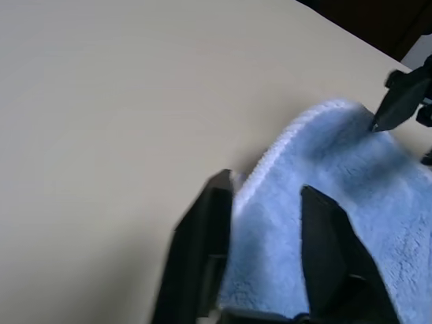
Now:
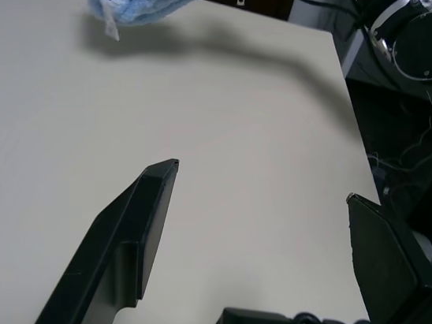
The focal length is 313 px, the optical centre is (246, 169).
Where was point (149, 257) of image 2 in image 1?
on the gripper
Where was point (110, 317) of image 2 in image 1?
on the gripper
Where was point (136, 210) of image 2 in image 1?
on the gripper
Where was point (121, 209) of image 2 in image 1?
on the gripper
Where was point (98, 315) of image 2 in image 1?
on the gripper
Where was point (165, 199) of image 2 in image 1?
on the gripper
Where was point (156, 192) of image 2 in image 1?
on the gripper
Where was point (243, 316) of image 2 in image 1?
on the gripper
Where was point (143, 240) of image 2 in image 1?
on the gripper
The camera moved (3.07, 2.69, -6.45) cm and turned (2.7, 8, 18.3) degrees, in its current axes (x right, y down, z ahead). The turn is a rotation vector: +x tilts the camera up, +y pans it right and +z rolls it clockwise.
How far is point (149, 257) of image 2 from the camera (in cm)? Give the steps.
In image 1: it moves with the camera, so can't triangulate
Depth by eye: about 8.2 cm
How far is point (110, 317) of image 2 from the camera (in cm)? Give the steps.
In image 1: it moves with the camera, so can't triangulate
Depth by eye: about 7.2 cm
